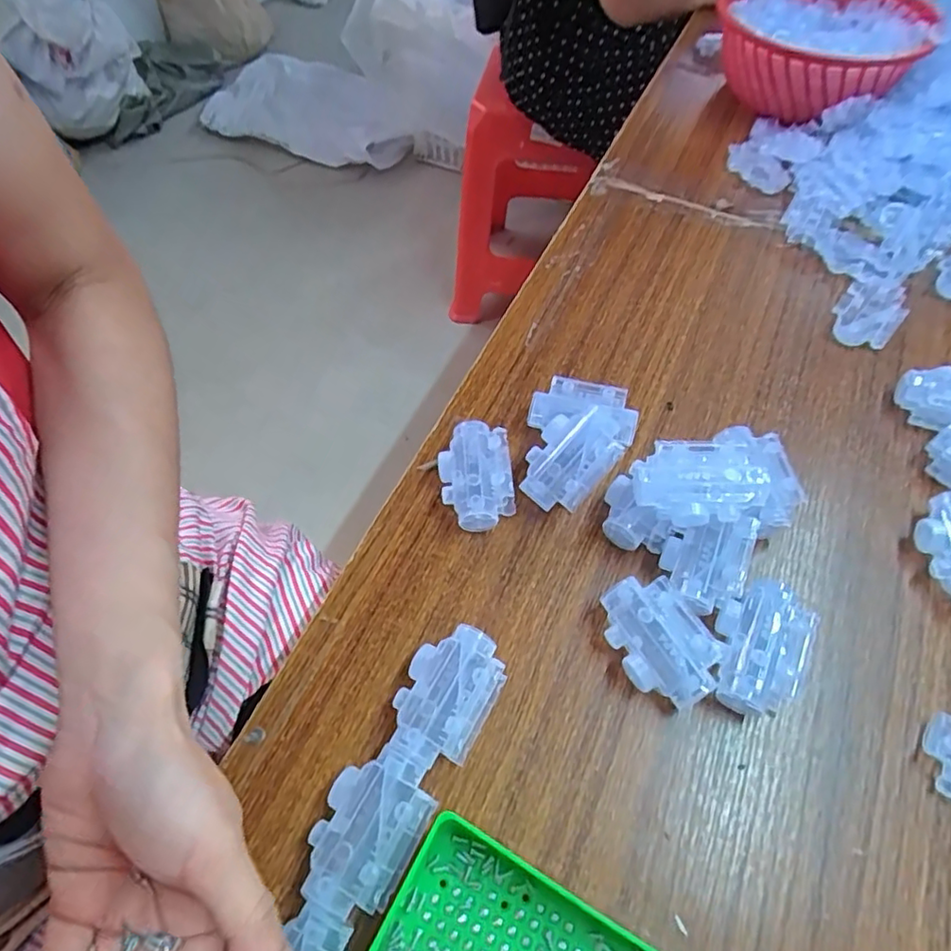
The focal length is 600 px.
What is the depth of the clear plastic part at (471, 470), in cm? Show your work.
Opposite edges: (468, 420), (482, 532)
True span ≈ 7.2 cm
Apparent span = √((482 - 468)² + (532 - 420)²) = 113 px
Distance from the camera = focal length × true span / apparent span = 600 × 7.2 / 113 = 38.2 cm
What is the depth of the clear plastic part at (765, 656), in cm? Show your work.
Opposite edges: (765, 579), (765, 715)
True span ≈ 7.3 cm
Apparent span = 715 - 579 = 136 px
Distance from the camera = focal length × true span / apparent span = 600 × 7.3 / 136 = 32.2 cm
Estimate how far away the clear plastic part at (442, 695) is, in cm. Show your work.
Opposite edges: (476, 629), (413, 755)
True span ≈ 7.4 cm
Apparent span = √((476 - 413)² + (755 - 629)²) = 141 px
Distance from the camera = focal length × true span / apparent span = 600 × 7.4 / 141 = 31.5 cm
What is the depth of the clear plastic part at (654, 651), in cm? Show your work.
Opposite edges: (611, 587), (706, 696)
True span ≈ 7.8 cm
Apparent span = √((706 - 611)² + (696 - 587)²) = 145 px
Distance from the camera = focal length × true span / apparent span = 600 × 7.8 / 145 = 32.3 cm
